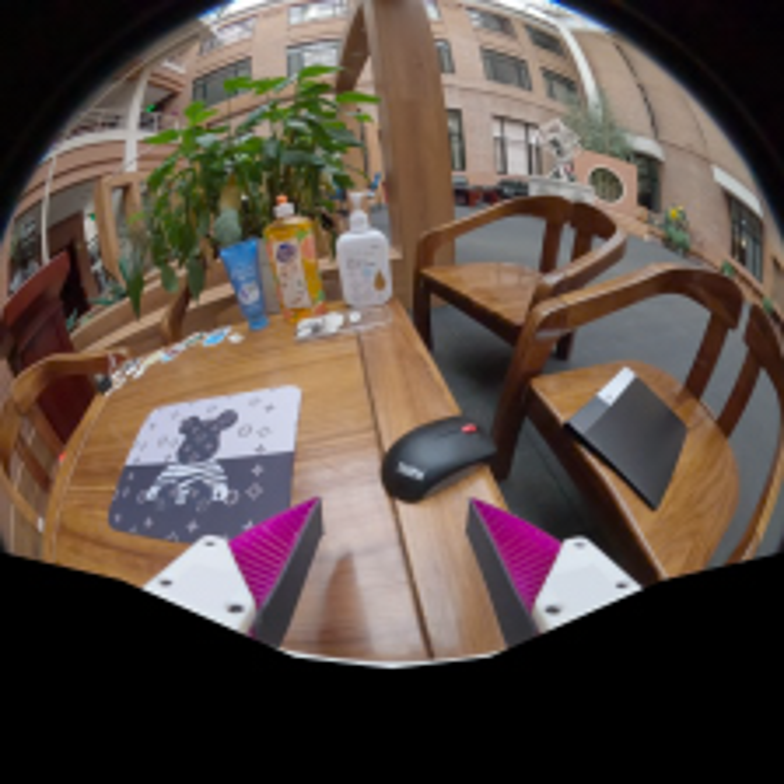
If x runs from the photo's left edge rightward, is the mouse's x minus the potted plant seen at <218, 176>'s x positive? Answer: Yes
Would it be wrong to say the blue bottle seen at <239, 260> is in the right half of the picture? Answer: Yes
Which side of the potted plant, right or left from the camera's view, is nearer to the mouse for a hand to reach in? Answer: Right
Using a heat-style depth colormap where near is light and far is dark, would the mouse or the potted plant be the darker patch? Answer the mouse or the potted plant. Answer: The potted plant
